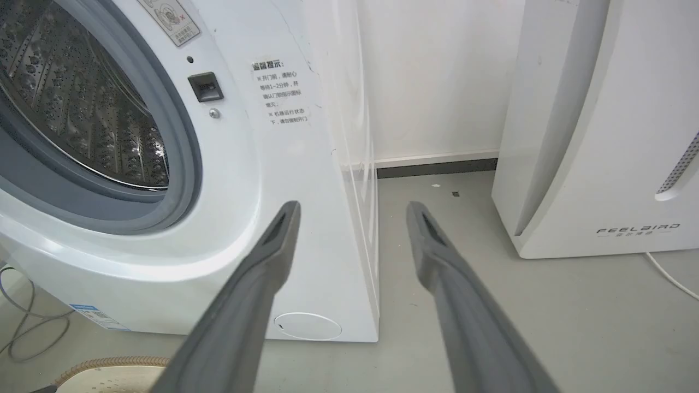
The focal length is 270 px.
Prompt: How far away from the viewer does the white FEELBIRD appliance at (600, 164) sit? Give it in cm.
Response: approx. 38.2 cm

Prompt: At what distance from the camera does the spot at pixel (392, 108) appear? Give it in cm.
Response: approx. 73.7 cm

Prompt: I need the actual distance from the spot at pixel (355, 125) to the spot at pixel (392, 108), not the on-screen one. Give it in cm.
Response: approx. 39.7 cm

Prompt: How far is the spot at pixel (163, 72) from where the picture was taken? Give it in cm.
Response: approx. 21.8 cm

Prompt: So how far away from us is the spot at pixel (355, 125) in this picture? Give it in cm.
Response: approx. 38.2 cm

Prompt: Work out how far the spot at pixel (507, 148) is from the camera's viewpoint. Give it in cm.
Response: approx. 57.1 cm

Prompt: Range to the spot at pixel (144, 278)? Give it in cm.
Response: approx. 39.9 cm

